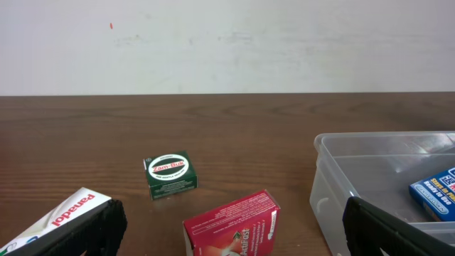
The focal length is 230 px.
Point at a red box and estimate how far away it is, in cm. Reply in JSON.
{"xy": [232, 231], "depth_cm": 19.5}
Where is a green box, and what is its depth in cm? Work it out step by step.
Location: (171, 175)
Opposite edges: (147, 179), (193, 169)
Size in the image = √((193 − 147)² + (179 − 169)²) = 47 px
Physical size ≈ 6.2 cm
Distance = focal length × physical size ÷ size in the image = 230 × 6.2 ÷ 47 = 30.3 cm
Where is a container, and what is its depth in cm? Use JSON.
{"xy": [370, 163], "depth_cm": 29.2}
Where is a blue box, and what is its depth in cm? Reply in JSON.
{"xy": [431, 191], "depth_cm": 28.3}
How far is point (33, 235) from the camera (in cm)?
23.3
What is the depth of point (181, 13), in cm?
51.5
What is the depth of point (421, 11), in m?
0.549
